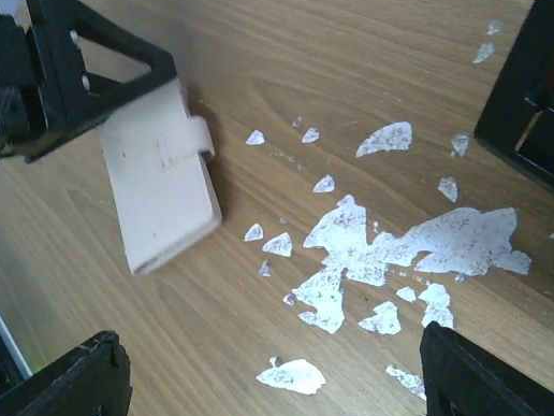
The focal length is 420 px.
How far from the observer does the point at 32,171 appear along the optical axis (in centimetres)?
35.6

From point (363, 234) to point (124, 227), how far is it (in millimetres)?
135

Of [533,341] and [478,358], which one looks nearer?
[478,358]

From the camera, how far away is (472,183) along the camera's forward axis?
0.170 m

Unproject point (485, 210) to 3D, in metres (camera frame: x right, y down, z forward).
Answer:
(0.083, 0.001, 0.166)

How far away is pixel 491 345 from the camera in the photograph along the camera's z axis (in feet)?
0.521

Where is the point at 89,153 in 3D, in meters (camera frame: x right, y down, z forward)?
(-0.142, -0.041, 0.315)

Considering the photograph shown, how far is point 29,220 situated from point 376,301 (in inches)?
11.90

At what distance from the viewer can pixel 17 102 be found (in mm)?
171

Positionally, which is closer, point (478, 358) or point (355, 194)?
point (478, 358)

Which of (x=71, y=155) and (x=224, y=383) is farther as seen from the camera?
(x=71, y=155)

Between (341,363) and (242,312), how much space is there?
60 millimetres

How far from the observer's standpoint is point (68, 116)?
18.0cm

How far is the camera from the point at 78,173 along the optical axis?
31.8 centimetres

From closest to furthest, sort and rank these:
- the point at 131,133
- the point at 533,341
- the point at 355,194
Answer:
the point at 533,341
the point at 355,194
the point at 131,133

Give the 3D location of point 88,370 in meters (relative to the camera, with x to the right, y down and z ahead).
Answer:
(-0.036, 0.031, 0.079)

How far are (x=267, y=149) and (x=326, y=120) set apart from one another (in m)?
0.036

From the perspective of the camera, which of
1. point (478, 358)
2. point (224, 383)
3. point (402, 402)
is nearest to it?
point (478, 358)

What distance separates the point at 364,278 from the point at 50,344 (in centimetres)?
25.1

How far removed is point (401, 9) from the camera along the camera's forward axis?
196mm

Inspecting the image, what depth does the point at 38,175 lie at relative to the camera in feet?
1.152

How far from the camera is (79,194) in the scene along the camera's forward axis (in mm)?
314

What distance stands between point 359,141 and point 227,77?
0.317 feet
